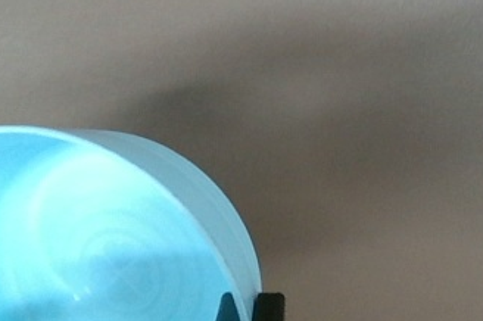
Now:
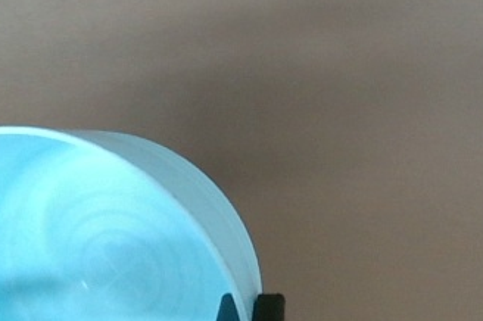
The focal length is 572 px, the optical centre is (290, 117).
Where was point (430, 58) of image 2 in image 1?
hidden
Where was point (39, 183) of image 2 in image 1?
moved
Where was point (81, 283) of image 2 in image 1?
moved
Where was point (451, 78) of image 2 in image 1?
hidden
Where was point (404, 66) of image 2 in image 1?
hidden
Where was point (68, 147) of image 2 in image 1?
moved
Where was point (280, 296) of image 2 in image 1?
on the gripper
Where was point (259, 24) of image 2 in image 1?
out of view
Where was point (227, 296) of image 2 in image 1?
on the gripper
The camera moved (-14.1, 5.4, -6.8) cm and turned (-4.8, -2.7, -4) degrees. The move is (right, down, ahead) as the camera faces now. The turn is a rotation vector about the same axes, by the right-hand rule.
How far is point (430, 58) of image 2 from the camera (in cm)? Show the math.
Match in image 1: hidden, so can't triangulate
Depth ≈ 40.2 cm
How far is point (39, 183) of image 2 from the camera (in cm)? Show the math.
Match in image 1: it moved, so can't triangulate
Depth ≈ 17.8 cm
